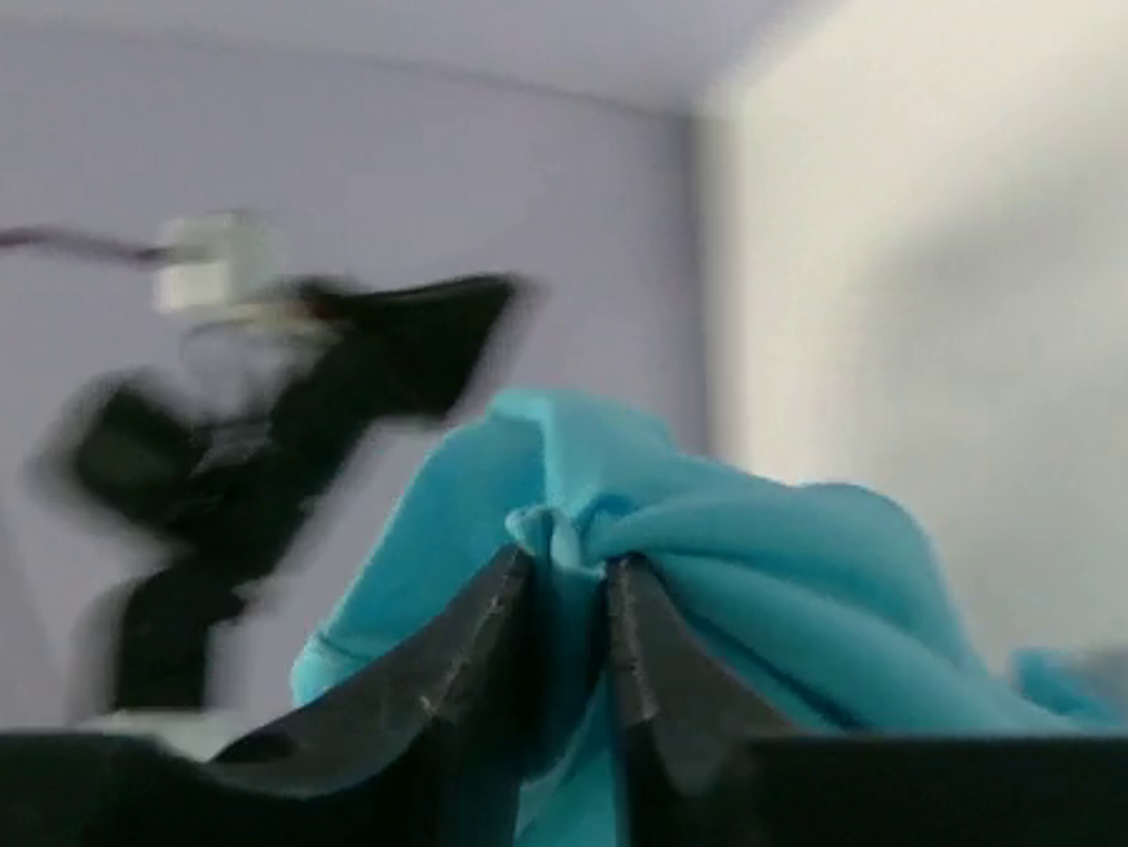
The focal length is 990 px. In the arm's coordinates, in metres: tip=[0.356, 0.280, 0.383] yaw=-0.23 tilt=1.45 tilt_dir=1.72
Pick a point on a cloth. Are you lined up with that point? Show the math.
Cloth: pixel (787, 581)
Going straight down, the gripper lands: right of the image
Offset right in the image ≈ 0.014 m, after correcting for the viewing angle (in raw pixels, the point is left of the landing spot)
Offset up in the image ≈ -0.001 m
Image right, in the arm's axes = (cos(yaw), sin(yaw)) = (cos(-0.23), sin(-0.23)) = (0.974, -0.228)
Image up, in the arm's axes = (-sin(yaw), cos(yaw)) = (0.228, 0.974)
Move = offset right × image right + offset up × image up = 0.014 × (0.974, -0.228) + (-0.001) × (0.228, 0.974) = (0.013, -0.004) m
Target = tip + move = (0.356, 0.280) + (0.013, -0.004) = (0.369, 0.276) m
Length of the move = √(0.013² + (-0.004)²) = 0.014 m
Lined up (within 0.02 m)? 0.014 < 0.02, so yes
